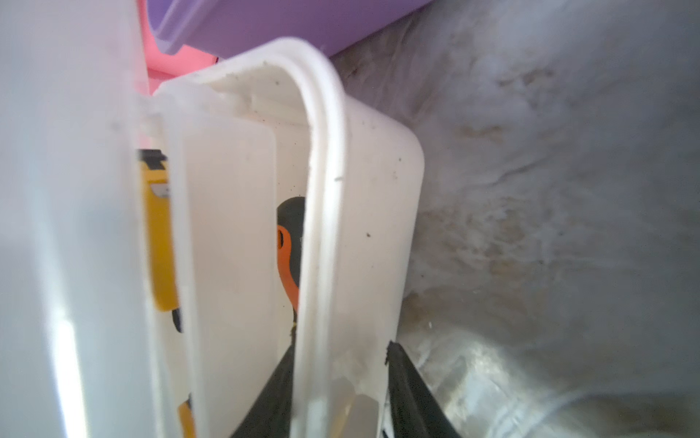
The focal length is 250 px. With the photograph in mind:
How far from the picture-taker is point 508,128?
9.1 centimetres

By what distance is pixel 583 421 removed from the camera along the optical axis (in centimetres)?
8.4

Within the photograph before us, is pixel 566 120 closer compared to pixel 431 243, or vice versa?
pixel 566 120

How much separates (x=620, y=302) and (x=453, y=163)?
67 millimetres

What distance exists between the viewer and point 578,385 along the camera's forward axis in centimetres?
8.4

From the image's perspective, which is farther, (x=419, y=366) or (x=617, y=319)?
(x=419, y=366)

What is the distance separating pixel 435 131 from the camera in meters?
0.108

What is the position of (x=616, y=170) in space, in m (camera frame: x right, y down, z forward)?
(0.082, -0.013, 0.074)

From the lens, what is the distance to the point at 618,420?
0.256ft

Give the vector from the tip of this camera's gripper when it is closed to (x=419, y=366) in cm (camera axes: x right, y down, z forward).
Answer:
(3.7, 1.9, 2.8)

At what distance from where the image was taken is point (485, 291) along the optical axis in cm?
10.0

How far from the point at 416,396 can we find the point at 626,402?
0.069 metres

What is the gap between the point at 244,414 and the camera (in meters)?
0.100

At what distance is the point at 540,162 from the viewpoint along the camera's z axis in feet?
0.280

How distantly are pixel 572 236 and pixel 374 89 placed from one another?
100mm

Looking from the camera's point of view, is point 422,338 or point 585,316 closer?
point 585,316

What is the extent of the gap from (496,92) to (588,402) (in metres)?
0.105

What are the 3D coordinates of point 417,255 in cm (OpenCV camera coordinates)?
(3.5, 1.7, 11.9)

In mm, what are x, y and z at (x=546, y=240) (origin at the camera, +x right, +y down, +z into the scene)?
(71, 7, 86)

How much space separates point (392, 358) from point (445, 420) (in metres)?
0.026

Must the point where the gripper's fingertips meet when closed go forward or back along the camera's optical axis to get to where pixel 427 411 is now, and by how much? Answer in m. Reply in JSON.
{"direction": "back", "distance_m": 0.032}

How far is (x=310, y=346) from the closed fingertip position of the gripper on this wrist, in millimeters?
33

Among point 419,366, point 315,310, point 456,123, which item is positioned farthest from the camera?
point 419,366

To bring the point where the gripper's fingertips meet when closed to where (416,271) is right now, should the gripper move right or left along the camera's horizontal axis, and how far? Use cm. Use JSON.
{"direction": "right", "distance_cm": 3.4}

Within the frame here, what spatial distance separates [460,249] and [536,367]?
0.047 metres

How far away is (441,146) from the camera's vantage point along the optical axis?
10.7 centimetres

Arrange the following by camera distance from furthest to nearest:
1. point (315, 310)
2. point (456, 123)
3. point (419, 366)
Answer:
point (419, 366) → point (456, 123) → point (315, 310)
